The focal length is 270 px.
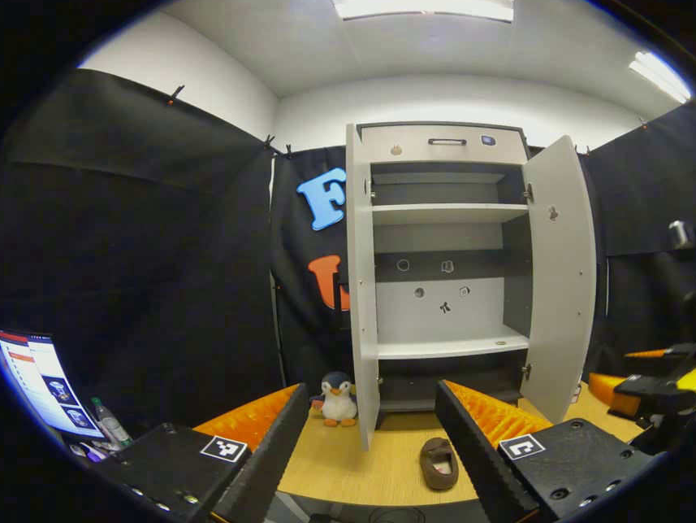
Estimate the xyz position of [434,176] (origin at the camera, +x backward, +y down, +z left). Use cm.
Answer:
(-72.1, -30.0, -25.8)

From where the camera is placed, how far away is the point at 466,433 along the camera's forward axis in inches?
3.23

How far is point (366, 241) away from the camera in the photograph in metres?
0.524

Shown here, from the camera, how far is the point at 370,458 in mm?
508

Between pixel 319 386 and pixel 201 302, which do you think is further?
pixel 319 386

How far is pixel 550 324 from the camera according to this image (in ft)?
1.480

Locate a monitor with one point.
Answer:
(36, 379)

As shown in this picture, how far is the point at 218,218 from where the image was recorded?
881mm

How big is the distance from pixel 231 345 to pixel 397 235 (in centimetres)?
78.0

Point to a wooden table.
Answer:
(349, 472)

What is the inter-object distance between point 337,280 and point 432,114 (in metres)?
1.411

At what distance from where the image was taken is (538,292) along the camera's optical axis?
52.5cm

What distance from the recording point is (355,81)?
1.547m

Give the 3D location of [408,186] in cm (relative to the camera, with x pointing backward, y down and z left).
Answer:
(-84.1, -29.5, -20.4)

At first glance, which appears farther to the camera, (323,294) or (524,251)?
(323,294)

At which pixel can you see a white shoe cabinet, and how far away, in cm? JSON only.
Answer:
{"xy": [451, 346], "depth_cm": 64.7}

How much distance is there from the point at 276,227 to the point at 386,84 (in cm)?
148.5

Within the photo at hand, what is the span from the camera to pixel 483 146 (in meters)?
0.575

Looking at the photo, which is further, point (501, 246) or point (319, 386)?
point (319, 386)

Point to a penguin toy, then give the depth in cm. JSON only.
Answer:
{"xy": [336, 399], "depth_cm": 69.2}

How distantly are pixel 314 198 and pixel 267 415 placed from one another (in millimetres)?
1159
